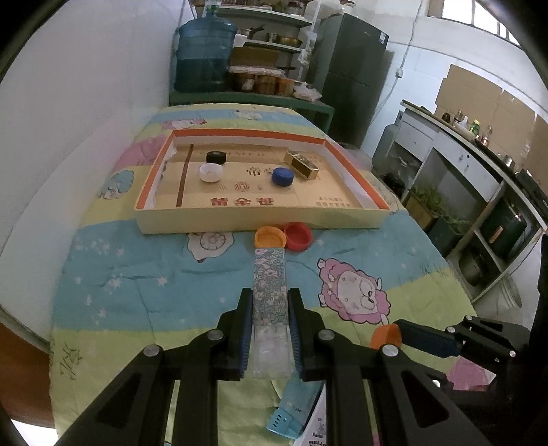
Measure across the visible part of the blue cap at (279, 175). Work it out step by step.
True span ≈ 2.9 cm
Opposite edges: (272, 173), (293, 180)
Span in pixels = √((293 − 272)² + (180 − 173)²) = 22 px
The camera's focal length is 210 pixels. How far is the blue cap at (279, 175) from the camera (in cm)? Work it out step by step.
Depth = focal length × true span ÷ span in pixels = 210 × 2.9 ÷ 22 = 27.7 cm
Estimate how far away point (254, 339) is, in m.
0.102
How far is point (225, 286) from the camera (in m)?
0.168
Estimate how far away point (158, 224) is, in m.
0.181
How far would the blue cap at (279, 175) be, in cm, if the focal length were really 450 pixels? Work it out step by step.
Depth = focal length × true span ÷ span in pixels = 450 × 2.9 ÷ 22 = 59.3 cm
